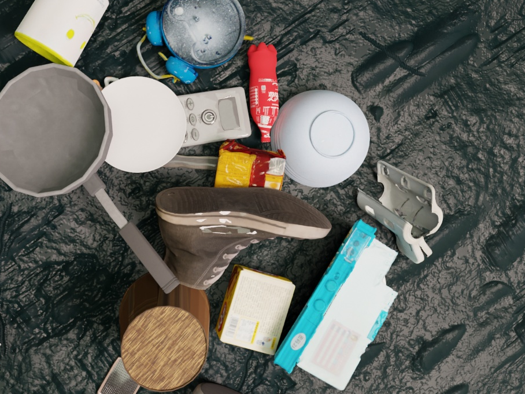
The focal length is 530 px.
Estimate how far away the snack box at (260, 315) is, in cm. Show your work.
Edge pixels: (265, 272), (242, 347)
Real size ≈ 11.3 cm
Size in pixels = √((265 − 242)² + (347 − 272)²) = 78 px
Distance = focal length × real size / size in pixels = 530 × 11.3 / 78 = 76.8 cm
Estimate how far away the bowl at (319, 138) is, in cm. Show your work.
Edge pixels: (270, 137), (369, 137)
Real size ≈ 14.5 cm
Size in pixels = 369 − 270 = 99 px
Distance = focal length × real size / size in pixels = 530 × 14.5 / 99 = 77.6 cm
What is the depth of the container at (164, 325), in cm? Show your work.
Edge pixels: (149, 274), (149, 390)
Real size ≈ 15.2 cm
Size in pixels = 390 − 274 = 116 px
Distance = focal length × real size / size in pixels = 530 × 15.2 / 116 = 69.4 cm
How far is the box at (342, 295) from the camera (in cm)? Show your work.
Edge pixels: (374, 228), (287, 372)
Real size ≈ 24.5 cm
Size in pixels = √((374 − 287)² + (372 − 228)²) = 168 px
Distance = focal length × real size / size in pixels = 530 × 24.5 / 168 = 77.3 cm
